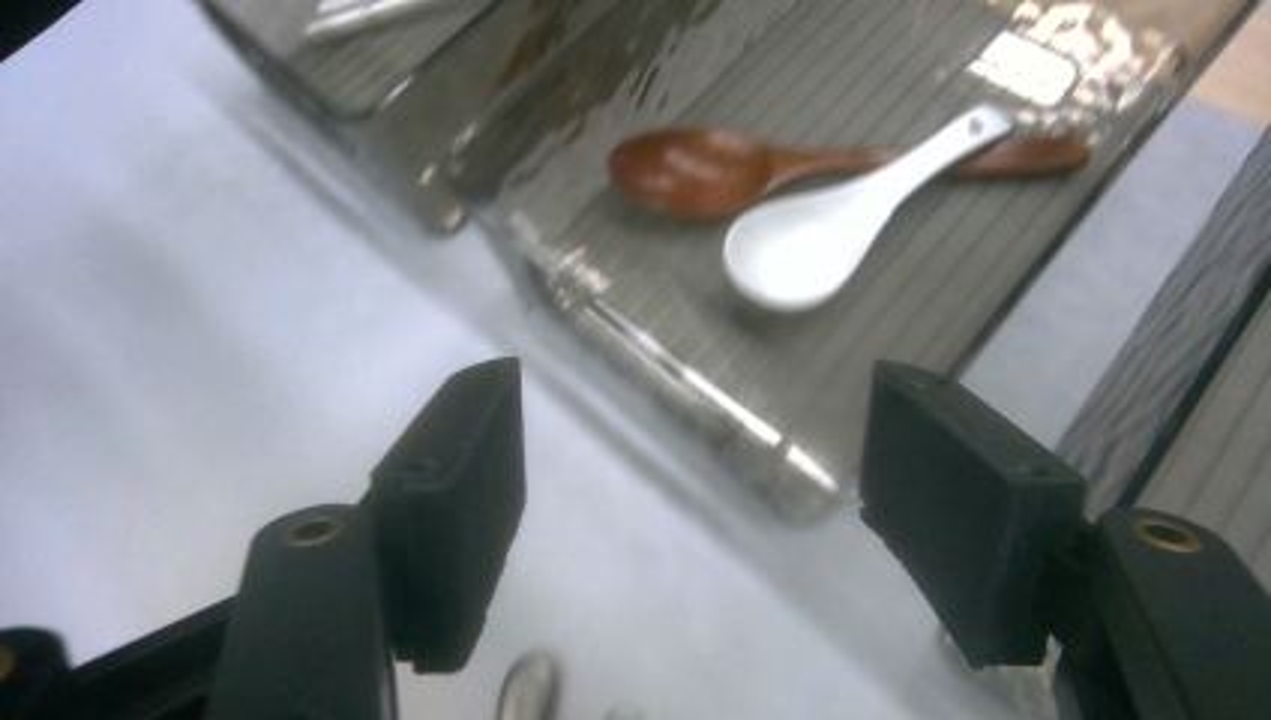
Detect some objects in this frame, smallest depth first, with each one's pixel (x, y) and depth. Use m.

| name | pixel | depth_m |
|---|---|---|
| white ceramic spoon | [792, 253] | 0.235 |
| gray plastic tray | [511, 121] | 0.247 |
| brown wooden spoon | [666, 172] | 0.247 |

